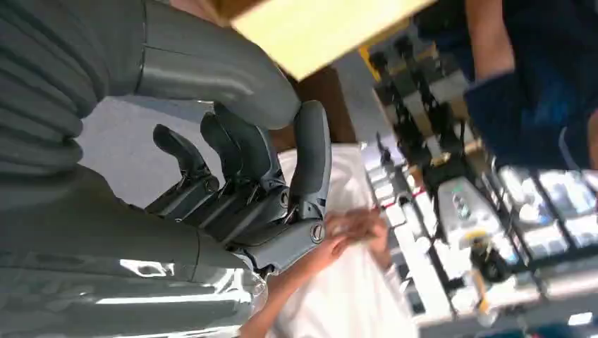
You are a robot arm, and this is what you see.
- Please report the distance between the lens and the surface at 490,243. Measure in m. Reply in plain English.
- 1.7 metres or so.
